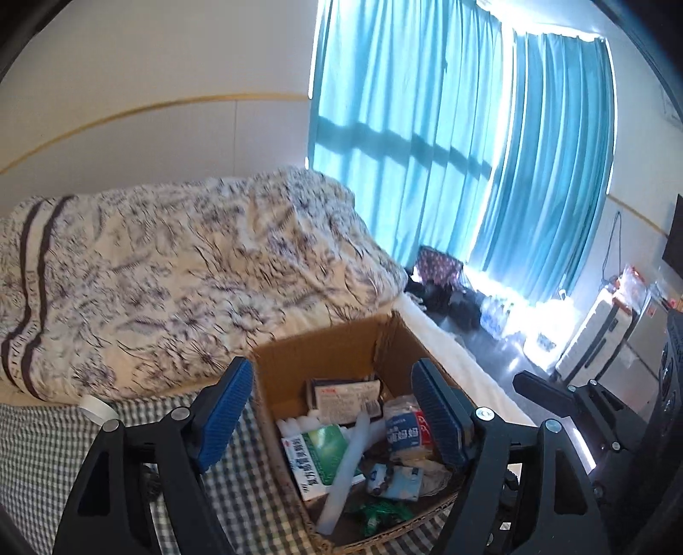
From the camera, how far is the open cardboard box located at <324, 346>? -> Approximately 36.8 centimetres
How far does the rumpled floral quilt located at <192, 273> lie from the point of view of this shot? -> Approximately 52.3 centimetres
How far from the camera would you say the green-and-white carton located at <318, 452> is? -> Approximately 27.6 centimetres
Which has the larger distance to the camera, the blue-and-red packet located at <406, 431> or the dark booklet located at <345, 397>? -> The dark booklet
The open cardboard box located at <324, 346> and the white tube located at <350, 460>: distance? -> Approximately 16.4 centimetres
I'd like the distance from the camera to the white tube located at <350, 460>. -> Approximately 25.7 centimetres
